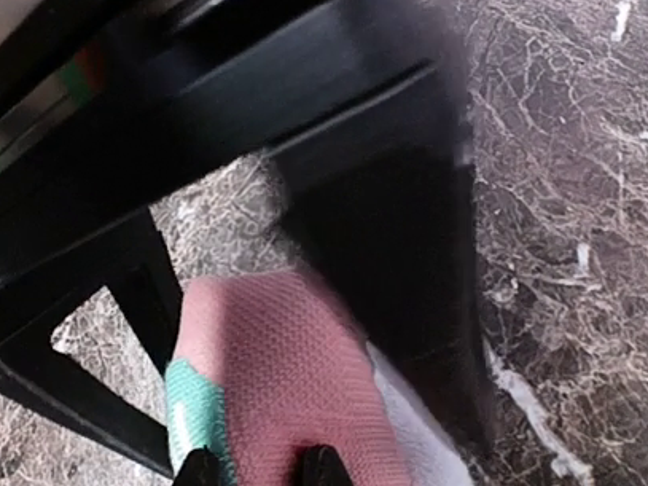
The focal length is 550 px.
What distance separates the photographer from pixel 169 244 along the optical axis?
18.7 centimetres

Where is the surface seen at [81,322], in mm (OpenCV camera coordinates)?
(-84, 29, 178)

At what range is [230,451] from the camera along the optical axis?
0.091m

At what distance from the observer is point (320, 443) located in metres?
0.094

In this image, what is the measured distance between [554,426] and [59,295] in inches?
4.61

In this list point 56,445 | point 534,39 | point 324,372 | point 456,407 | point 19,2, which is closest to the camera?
point 19,2

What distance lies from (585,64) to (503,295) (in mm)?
100

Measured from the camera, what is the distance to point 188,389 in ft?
0.335

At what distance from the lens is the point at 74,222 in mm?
62

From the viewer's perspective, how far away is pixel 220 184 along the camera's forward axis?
0.197m

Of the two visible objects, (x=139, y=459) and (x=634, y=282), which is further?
(x=634, y=282)

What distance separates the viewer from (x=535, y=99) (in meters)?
0.178

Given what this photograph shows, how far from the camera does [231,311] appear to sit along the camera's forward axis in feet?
0.368

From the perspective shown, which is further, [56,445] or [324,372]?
[56,445]

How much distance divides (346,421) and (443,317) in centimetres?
4.6

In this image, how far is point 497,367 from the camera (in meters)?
0.133

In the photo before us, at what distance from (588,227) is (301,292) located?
0.088m

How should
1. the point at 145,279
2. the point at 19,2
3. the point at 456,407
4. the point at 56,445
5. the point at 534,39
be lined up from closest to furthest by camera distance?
1. the point at 19,2
2. the point at 456,407
3. the point at 145,279
4. the point at 56,445
5. the point at 534,39

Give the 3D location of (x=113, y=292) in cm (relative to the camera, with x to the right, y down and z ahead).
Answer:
(-5.4, 1.3, 13.4)

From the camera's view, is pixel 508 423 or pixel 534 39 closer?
pixel 508 423

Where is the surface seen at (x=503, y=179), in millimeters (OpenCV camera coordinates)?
(57, -19, 164)

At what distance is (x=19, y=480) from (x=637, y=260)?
197 mm

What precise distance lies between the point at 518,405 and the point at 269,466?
68 millimetres
